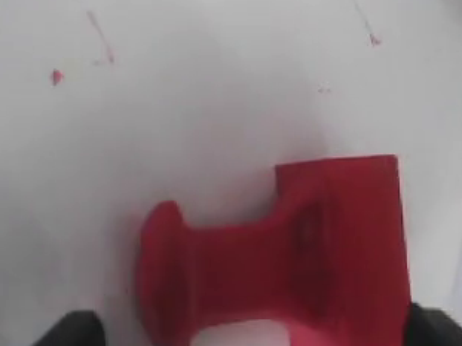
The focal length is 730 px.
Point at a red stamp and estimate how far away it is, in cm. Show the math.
Pixel: (284, 268)
Edges: (134, 281), (405, 260)
Span in pixels = sqrt((405 - 134)^2 + (281 - 260)^2) = 272 px
Physical span ≈ 5.6 cm
Depth = focal length * physical span / span in pixels = 730 * 5.6 / 272 = 15.0 cm
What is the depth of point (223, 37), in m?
0.165
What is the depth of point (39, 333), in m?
0.128
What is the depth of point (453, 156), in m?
0.207
